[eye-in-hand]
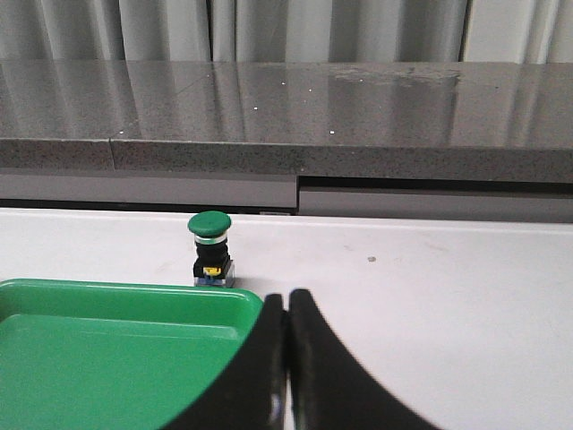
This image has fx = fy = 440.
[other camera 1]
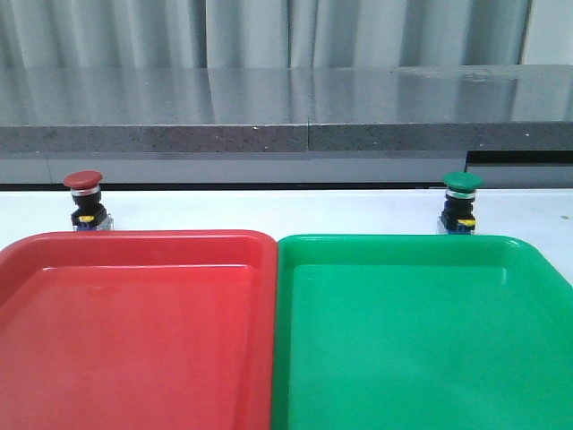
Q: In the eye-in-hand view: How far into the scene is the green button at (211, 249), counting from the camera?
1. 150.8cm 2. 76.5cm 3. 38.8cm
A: 3. 38.8cm
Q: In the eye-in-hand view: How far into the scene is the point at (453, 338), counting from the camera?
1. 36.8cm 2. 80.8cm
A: 1. 36.8cm
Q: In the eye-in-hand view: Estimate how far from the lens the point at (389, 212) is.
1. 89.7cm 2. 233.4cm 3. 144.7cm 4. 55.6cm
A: 4. 55.6cm
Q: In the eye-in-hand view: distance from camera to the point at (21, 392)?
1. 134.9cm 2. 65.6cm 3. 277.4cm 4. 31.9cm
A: 4. 31.9cm
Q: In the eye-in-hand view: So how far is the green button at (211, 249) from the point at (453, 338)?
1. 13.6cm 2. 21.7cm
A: 2. 21.7cm
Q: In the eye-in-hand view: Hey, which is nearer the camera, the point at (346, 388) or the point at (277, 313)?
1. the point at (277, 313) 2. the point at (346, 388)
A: 2. the point at (346, 388)
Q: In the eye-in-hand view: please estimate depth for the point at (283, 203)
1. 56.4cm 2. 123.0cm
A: 1. 56.4cm
